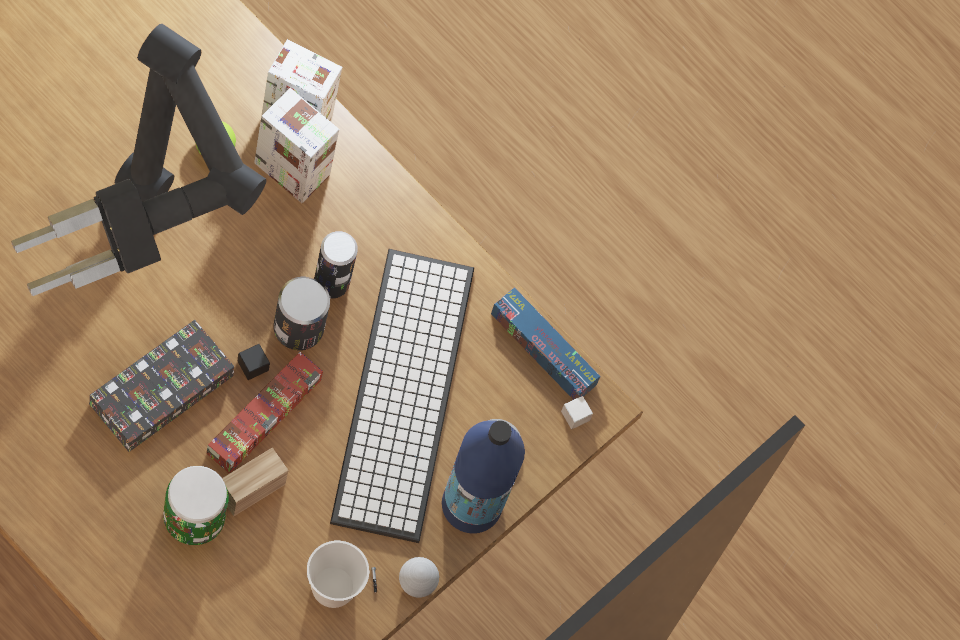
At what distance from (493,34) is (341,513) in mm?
1447

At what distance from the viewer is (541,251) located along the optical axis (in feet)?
18.468

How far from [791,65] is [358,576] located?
1.702 metres

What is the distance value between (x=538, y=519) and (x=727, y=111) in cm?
85.7

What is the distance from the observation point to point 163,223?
4344 millimetres

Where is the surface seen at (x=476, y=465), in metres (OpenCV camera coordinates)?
(-0.005, 0.198, 4.390)

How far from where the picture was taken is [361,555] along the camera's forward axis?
14.761ft

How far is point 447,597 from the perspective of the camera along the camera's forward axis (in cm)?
537.2

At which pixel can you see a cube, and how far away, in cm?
(577, 412), 466.9 cm

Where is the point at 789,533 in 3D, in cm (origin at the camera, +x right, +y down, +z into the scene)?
(52.7, 36.4, 549.2)

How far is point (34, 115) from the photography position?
15.644 feet

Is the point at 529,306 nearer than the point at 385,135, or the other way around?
the point at 529,306

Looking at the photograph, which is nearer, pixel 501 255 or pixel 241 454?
pixel 241 454

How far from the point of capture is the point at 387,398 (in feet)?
15.272

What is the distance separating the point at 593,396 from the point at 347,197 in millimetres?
472

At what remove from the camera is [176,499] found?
4463mm

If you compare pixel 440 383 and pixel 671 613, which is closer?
pixel 440 383

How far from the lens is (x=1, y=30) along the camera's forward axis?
481.3cm
